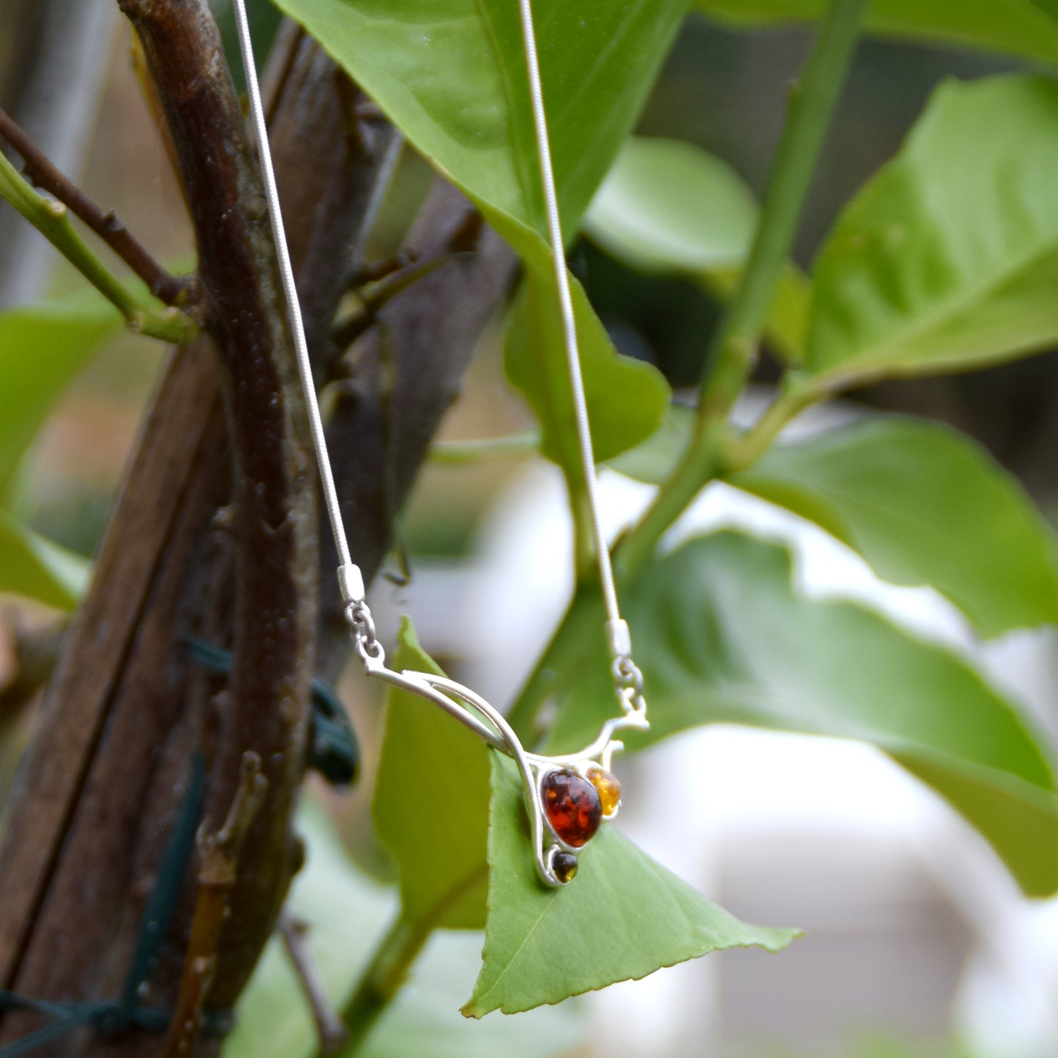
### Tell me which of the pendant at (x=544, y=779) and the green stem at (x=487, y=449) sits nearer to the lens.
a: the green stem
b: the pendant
b

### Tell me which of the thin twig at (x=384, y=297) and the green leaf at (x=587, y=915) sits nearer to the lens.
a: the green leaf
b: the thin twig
a

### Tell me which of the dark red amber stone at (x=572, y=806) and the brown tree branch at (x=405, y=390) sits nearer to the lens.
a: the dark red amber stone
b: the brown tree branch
a

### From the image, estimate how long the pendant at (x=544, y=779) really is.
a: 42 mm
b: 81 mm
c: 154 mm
a

